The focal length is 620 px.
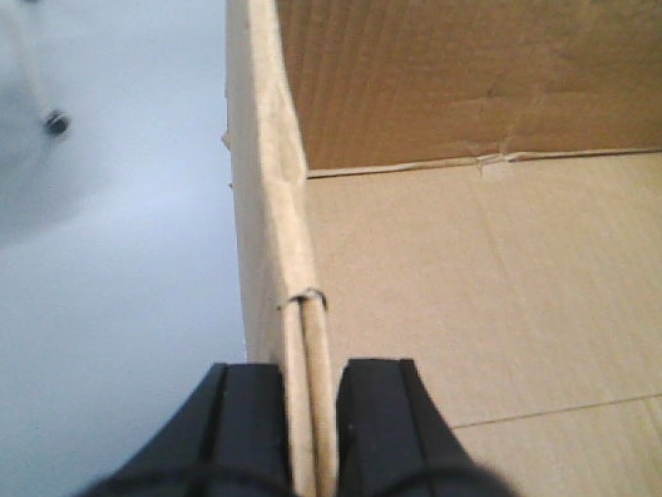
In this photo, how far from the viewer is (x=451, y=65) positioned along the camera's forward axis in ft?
0.99

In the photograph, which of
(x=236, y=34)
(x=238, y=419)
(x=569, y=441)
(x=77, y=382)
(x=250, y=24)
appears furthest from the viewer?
(x=77, y=382)

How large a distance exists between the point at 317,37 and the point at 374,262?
0.411 ft

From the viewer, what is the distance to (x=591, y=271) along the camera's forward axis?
0.35 m

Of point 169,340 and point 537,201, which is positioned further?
point 169,340

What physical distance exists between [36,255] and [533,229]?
3.590ft

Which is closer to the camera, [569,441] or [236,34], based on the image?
[236,34]

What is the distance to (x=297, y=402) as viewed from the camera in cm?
10.3

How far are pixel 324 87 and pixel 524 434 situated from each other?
0.19 m

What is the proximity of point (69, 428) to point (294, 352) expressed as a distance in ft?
3.56

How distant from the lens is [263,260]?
0.14 metres

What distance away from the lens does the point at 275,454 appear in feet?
0.31

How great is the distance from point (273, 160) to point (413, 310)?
0.692ft

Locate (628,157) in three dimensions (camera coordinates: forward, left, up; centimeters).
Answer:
(39.2, -18.3, 5.6)

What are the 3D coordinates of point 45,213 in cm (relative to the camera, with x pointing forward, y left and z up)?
(125.4, 58.6, 7.1)

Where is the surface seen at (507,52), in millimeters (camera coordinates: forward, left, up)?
(298, -84, 94)

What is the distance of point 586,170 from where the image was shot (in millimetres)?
382

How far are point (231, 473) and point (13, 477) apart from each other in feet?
3.57

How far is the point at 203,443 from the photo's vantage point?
9.3 centimetres

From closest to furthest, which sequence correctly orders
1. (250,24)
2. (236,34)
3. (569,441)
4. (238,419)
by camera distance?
(238,419) < (250,24) < (236,34) < (569,441)

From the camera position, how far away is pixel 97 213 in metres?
1.23

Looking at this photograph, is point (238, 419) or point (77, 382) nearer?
point (238, 419)

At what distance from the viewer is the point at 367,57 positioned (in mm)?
285
